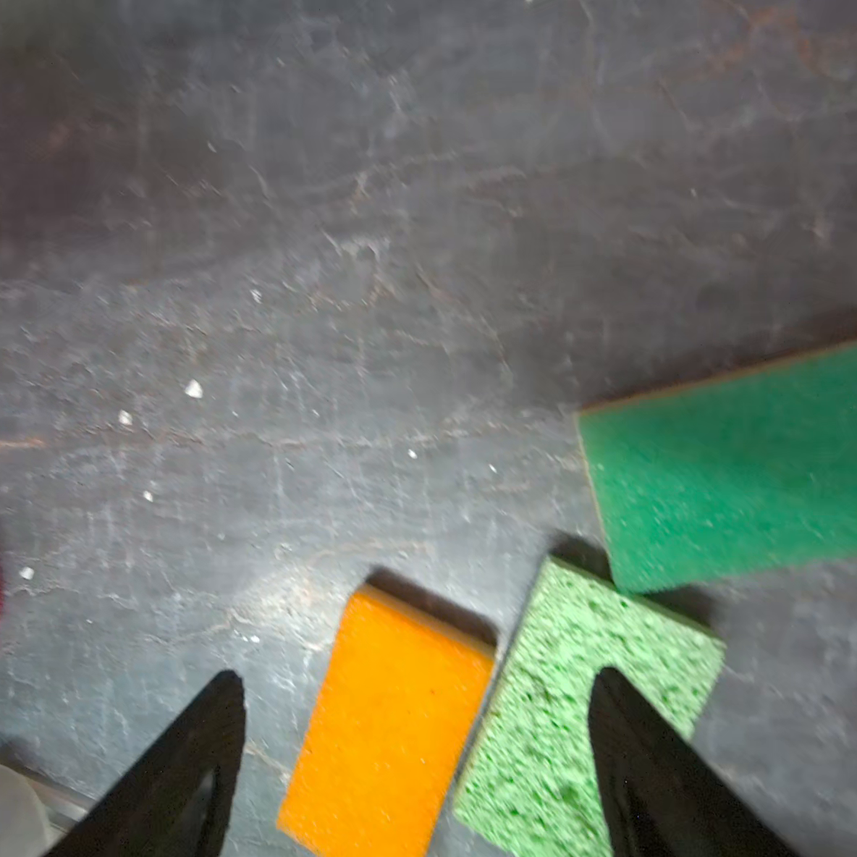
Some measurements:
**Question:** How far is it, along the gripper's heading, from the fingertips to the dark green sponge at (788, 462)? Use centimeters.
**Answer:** Close to 9.3 centimeters.

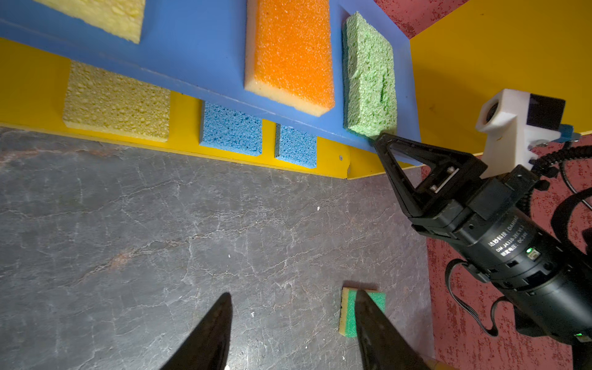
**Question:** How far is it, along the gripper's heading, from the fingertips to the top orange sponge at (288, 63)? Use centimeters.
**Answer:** Close to 10.3 centimeters.

